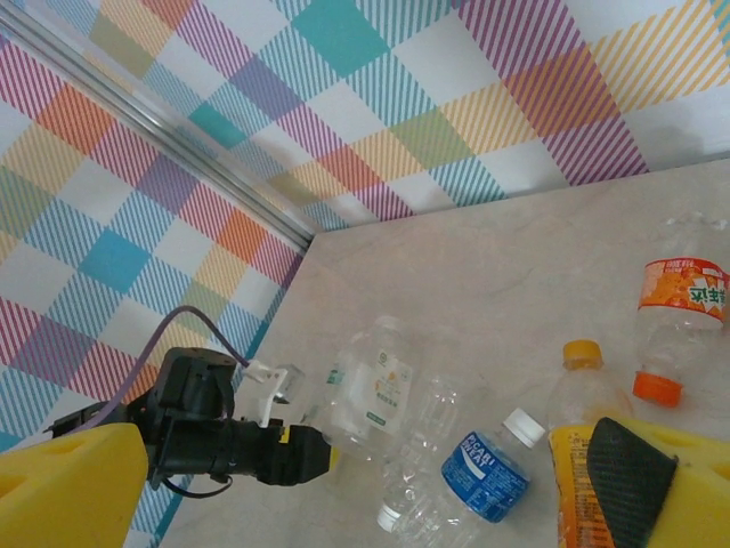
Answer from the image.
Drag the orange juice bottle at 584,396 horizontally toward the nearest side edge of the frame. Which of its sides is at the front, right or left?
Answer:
right
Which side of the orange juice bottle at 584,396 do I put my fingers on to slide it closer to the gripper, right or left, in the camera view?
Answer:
right
